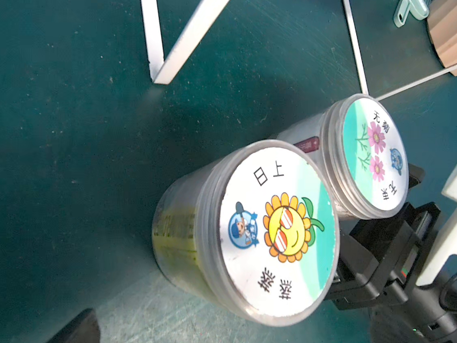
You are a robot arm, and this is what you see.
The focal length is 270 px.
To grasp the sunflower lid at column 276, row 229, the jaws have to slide right.
